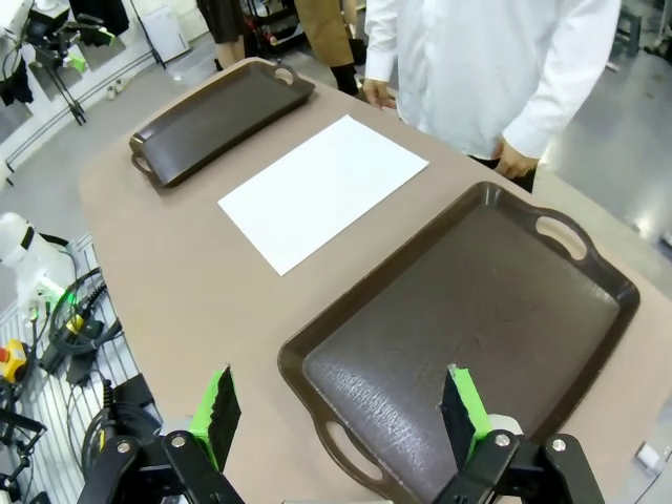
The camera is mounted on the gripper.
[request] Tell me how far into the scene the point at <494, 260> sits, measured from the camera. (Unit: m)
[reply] Its depth is about 0.462 meters.
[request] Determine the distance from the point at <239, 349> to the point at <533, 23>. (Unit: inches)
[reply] They're about 26.1 inches apart.
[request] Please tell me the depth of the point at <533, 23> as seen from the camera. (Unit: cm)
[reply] About 46.7 centimeters from the camera.
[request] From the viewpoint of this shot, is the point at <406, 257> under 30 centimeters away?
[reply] no
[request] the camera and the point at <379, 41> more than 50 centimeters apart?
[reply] yes
